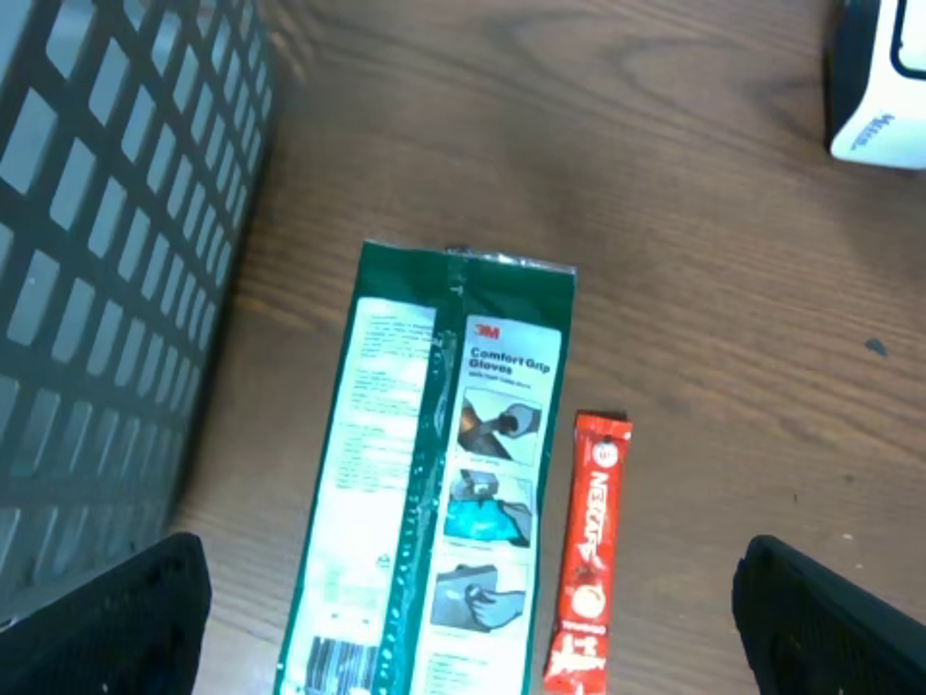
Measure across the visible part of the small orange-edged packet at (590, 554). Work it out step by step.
Physical size ≈ 2.9 cm
Opposite edges: (564, 552), (614, 557)
Apparent size = sqrt((614 - 564)^2 + (557 - 552)^2) = 50 px
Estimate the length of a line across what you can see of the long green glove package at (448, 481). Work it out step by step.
Physical size ≈ 12.9 cm
Opposite edges: (321, 467), (541, 492)
Apparent size = sqrt((541 - 321)^2 + (492 - 467)^2) = 221 px
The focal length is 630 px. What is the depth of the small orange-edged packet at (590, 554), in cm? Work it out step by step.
Depth = focal length * physical size / apparent size = 630 * 2.9 / 50 = 36.5 cm
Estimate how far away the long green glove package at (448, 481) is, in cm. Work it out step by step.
Depth = focal length * physical size / apparent size = 630 * 12.9 / 221 = 36.8 cm
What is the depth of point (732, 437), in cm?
39.0
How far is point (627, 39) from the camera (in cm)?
46.1
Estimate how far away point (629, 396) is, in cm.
39.3
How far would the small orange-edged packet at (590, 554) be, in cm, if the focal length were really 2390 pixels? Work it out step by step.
Depth = focal length * physical size / apparent size = 2390 * 2.9 / 50 = 138.6 cm
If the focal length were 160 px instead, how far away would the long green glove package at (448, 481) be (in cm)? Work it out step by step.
Depth = focal length * physical size / apparent size = 160 * 12.9 / 221 = 9.3 cm
